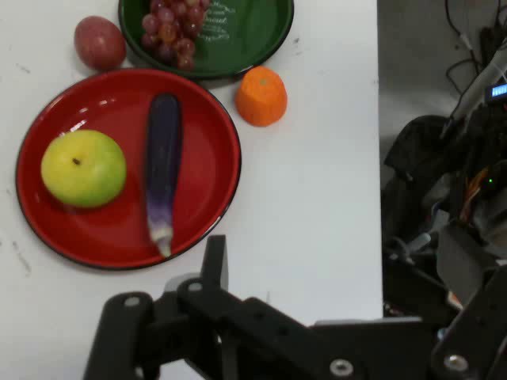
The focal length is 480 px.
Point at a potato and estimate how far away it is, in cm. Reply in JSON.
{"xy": [100, 43], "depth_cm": 56.4}
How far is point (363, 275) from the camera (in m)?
0.519
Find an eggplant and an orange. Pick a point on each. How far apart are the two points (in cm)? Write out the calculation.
Eggplant: pixel (162, 169), depth ≈ 51.9 cm
Orange: pixel (261, 95), depth ≈ 54.5 cm
Difference in the image plane ≈ 13.7 cm
Depth difference = 54.5 − 51.9 = 2.6 cm
Total distance = √(difference in the image plane² + depth difference²) = √(13.7² + 2.6²) = 13.9 cm
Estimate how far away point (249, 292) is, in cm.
50.7
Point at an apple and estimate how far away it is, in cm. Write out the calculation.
Location: (83, 168)
Edge pixels: (83, 130), (83, 208)
Apparent span = 208 − 130 = 78 px
Physical span ≈ 8.2 cm
Depth = focal length × physical span ÷ apparent span = 480 × 8.2 ÷ 78 = 50.5 cm
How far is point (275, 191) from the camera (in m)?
0.553
